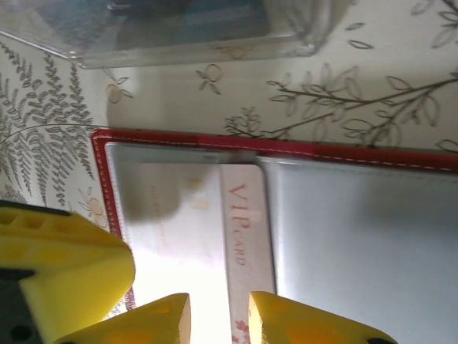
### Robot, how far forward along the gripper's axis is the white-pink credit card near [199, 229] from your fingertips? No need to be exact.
Roughly 0.04 m.

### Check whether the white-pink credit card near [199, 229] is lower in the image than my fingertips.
Nope.

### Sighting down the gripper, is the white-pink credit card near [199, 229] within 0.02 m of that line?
yep

